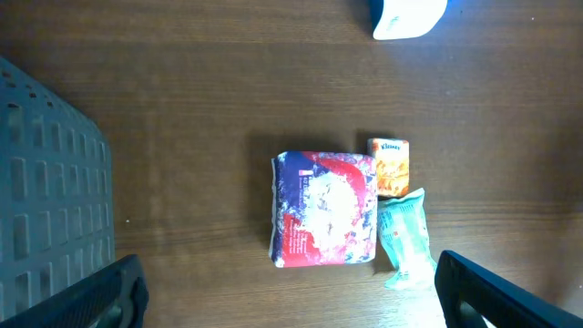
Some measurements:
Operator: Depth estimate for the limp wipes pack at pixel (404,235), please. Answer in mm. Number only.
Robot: 372
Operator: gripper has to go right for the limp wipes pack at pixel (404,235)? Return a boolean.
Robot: True
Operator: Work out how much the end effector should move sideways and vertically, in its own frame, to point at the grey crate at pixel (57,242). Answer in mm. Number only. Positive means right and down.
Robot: [-183, 84]
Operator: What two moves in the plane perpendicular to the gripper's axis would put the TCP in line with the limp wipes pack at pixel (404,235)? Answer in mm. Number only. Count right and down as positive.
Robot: [141, 172]
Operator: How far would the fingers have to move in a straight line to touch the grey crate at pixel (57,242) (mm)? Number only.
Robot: 228
